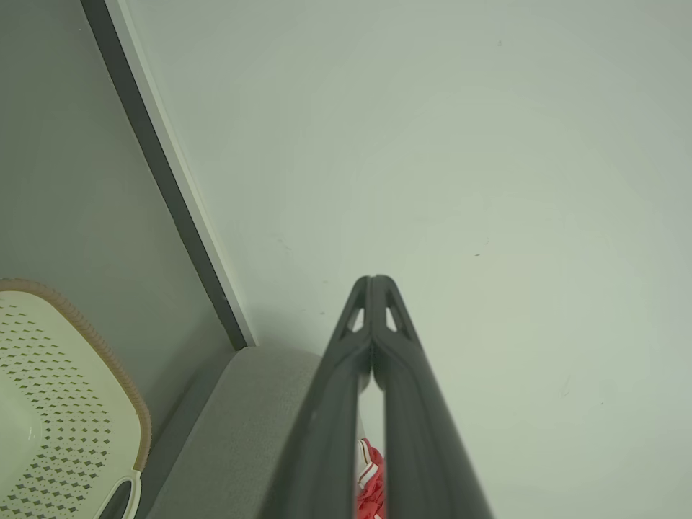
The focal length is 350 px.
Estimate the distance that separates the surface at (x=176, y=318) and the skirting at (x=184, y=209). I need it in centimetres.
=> 23.3 centimetres
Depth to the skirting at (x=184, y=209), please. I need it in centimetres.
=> 67.2 centimetres
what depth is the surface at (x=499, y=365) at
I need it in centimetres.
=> 69.6 centimetres
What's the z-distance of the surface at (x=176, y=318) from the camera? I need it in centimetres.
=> 74.1 centimetres
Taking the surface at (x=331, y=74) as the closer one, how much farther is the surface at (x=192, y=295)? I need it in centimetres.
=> 25.1 centimetres
